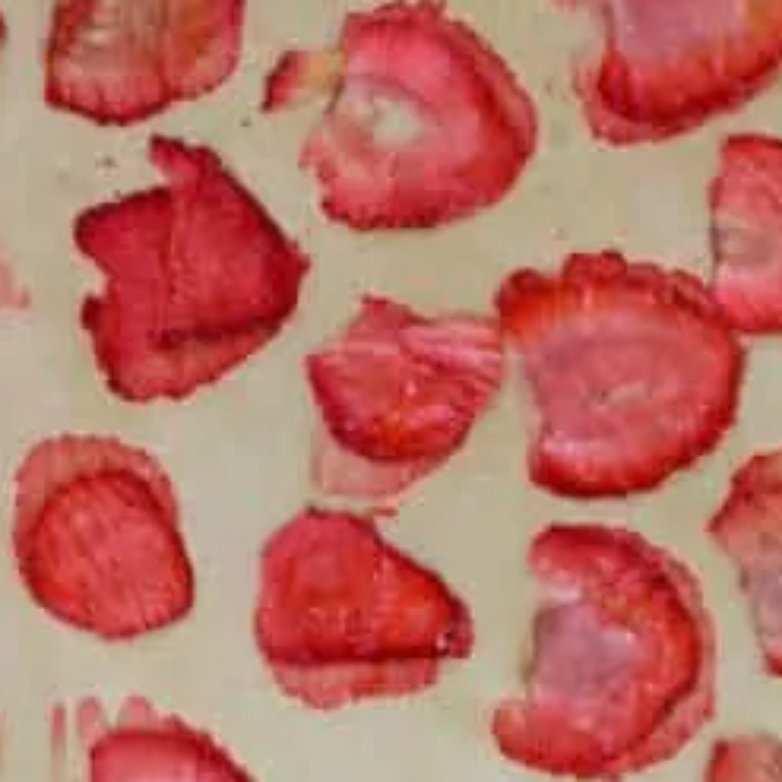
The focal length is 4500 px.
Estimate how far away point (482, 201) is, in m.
0.728
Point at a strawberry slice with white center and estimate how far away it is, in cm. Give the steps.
Location: (406, 118)
Edge pixels: (270, 68), (530, 159)
Apparent size = √((530 - 270)² + (159 - 68)²) = 275 px
Real size ≈ 4.4 cm
Distance from the camera = focal length × real size / apparent size = 4500 × 4.4 / 275 = 72.0 cm
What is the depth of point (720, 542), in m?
0.727
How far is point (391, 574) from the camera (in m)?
0.726
